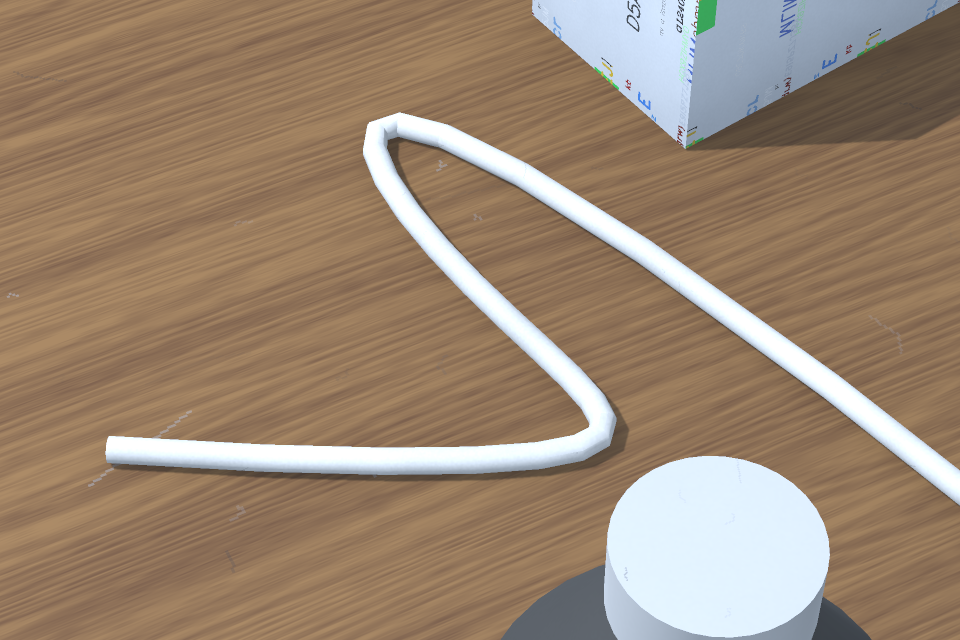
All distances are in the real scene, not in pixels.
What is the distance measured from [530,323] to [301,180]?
8.2 centimetres

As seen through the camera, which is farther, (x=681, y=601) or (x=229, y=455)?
(x=229, y=455)

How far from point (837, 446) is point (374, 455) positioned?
110mm

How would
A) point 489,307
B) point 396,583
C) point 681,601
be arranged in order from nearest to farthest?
point 681,601 → point 396,583 → point 489,307

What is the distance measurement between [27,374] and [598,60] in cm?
18.0

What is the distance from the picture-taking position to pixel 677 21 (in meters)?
0.554

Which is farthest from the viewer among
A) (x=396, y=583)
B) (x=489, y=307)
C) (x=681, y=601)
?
(x=489, y=307)

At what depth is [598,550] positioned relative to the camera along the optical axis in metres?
0.494

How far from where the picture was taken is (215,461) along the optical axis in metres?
0.506

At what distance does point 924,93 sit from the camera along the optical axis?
59.5 centimetres

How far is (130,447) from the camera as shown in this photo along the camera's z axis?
50.7cm

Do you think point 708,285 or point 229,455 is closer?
point 229,455

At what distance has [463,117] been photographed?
23.20 inches

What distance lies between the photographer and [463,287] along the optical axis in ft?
1.778

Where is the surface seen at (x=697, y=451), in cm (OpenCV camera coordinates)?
(5.2, 3.1, 51.3)

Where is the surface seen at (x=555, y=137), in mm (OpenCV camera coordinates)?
(20, -49, 584)

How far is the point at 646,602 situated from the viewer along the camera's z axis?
0.939 feet

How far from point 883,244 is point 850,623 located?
9.33 inches

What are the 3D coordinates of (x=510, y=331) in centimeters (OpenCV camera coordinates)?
(0.7, 0.3, 53.2)

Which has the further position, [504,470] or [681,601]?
[504,470]

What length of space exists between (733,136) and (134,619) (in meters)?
0.212

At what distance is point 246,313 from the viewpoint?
543 mm

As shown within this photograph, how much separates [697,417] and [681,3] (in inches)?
4.23
